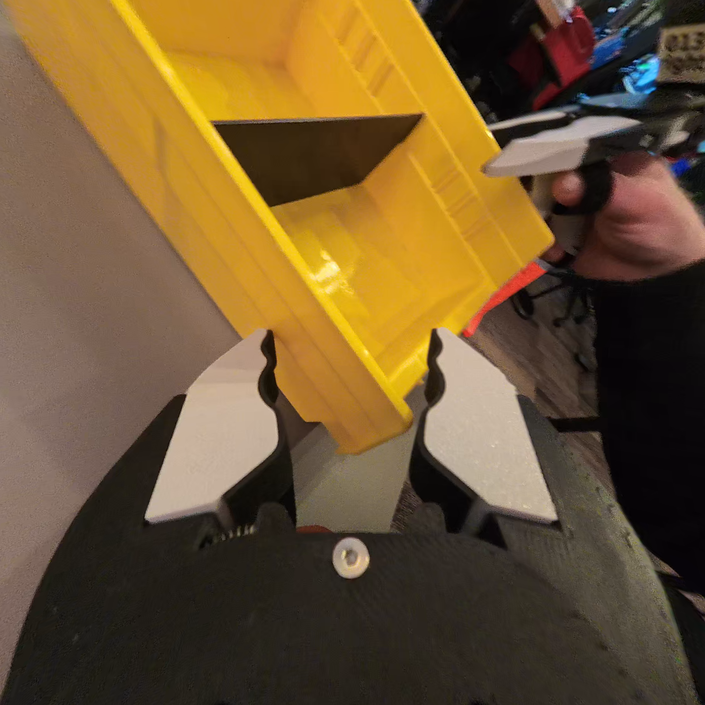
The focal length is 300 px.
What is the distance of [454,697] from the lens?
3.6 centimetres

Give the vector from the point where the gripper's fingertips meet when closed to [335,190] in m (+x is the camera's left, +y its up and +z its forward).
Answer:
(0.015, 0.126, 0.105)

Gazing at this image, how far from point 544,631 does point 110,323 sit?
18.6 cm

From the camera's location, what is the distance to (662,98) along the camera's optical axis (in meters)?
0.197

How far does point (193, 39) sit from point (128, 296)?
198mm

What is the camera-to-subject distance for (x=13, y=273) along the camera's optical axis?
0.131 meters

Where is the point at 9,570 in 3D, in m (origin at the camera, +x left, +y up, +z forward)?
(0.124, -0.079, 0.107)

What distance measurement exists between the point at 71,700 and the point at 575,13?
7.832 ft

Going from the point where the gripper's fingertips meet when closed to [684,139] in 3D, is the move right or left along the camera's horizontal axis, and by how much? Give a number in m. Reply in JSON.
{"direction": "right", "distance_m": 0.218}

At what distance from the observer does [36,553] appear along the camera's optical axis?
0.111 metres

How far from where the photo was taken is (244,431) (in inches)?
3.00

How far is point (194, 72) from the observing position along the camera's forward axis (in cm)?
21.0

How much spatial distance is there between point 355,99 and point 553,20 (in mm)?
1421

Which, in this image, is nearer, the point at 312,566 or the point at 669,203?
the point at 312,566

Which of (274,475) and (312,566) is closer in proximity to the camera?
(312,566)

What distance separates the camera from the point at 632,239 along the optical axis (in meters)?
0.222

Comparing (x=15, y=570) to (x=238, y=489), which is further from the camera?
(x=15, y=570)

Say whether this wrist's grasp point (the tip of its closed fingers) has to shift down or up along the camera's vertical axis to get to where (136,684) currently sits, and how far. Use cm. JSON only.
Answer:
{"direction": "down", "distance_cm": 5.2}

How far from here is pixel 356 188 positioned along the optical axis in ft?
0.874

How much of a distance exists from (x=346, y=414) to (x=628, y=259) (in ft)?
0.880

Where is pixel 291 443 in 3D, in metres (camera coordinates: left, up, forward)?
(0.036, -0.054, 0.175)

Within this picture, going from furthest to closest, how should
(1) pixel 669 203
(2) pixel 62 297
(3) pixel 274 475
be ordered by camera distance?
(1) pixel 669 203, (2) pixel 62 297, (3) pixel 274 475

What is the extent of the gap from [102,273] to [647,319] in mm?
389

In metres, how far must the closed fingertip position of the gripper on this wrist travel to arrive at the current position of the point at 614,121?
0.217

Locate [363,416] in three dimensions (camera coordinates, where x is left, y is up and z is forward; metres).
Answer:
(-0.005, -0.027, 0.126)

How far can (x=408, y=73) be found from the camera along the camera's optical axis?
21.9 centimetres

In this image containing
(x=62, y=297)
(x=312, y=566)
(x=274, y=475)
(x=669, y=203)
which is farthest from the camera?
(x=669, y=203)
